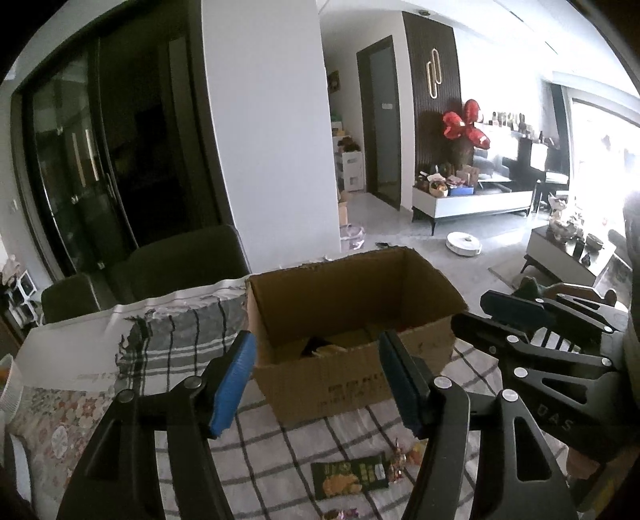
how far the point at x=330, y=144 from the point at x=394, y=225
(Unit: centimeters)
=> roughly 142.2 cm
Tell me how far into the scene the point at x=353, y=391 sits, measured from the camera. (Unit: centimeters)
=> Close to 25.0 cm.
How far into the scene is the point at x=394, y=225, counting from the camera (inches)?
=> Roughly 94.2 in from the viewpoint.
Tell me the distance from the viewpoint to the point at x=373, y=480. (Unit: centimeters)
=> The point at x=373, y=480 sits about 19.9 cm away.
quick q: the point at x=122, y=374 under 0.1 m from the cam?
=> no
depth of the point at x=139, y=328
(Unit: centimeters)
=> Looks like 44.2 cm.
